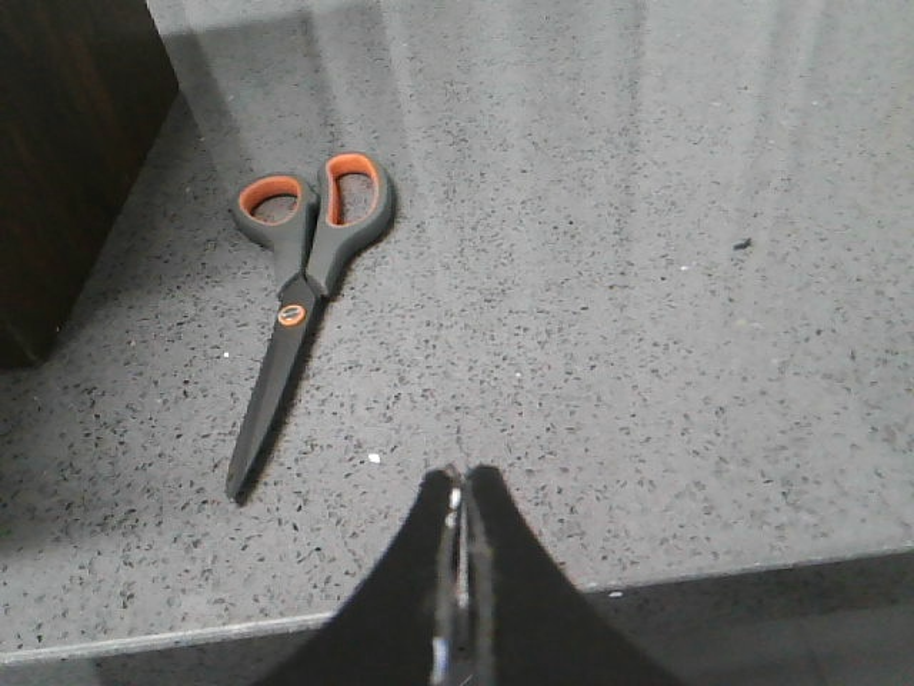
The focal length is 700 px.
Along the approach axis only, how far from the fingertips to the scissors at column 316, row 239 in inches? 8.3 in
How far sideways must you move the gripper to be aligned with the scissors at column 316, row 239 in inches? left by 2.5 in
